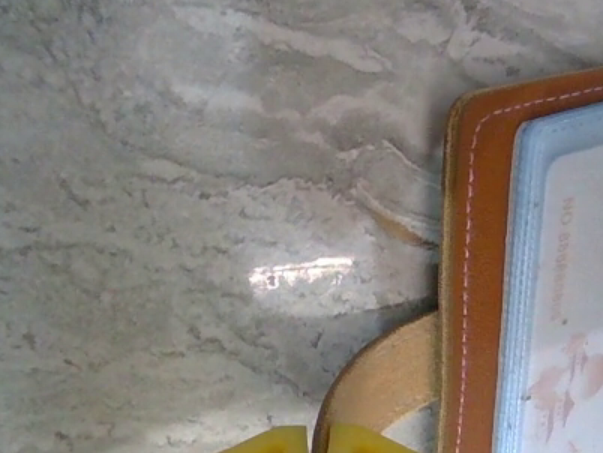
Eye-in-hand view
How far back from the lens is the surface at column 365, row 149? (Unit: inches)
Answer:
around 4 in
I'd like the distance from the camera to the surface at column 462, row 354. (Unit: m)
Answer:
around 0.11 m
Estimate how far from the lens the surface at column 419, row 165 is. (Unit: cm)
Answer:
around 10 cm
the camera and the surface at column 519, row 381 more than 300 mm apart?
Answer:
no
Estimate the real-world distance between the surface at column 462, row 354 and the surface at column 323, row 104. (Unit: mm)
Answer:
around 57 mm
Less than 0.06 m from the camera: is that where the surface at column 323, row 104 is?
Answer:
no
